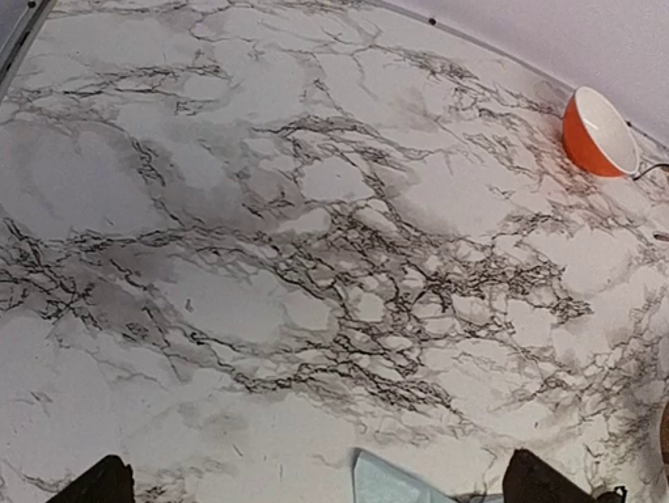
Query: How far does the camera sit from point (130, 410)? No need to be exact.
Result: 23 cm
Query: In this picture, how far from the camera is point (157, 55)? No need to be exact.
Result: 31 cm
Query: Given point (509, 303) and point (221, 185), return the one closer to the camera.
Result: Point (221, 185)
Query: Does the gap between the lens and point (283, 456) exceed 60 cm?
Result: Nope
Query: Estimate the distance that separates point (246, 197) and point (157, 55). No need to be exact.
Result: 15 cm
Query: Between point (403, 208) and point (246, 197), what's closest to the camera?
Result: Point (246, 197)
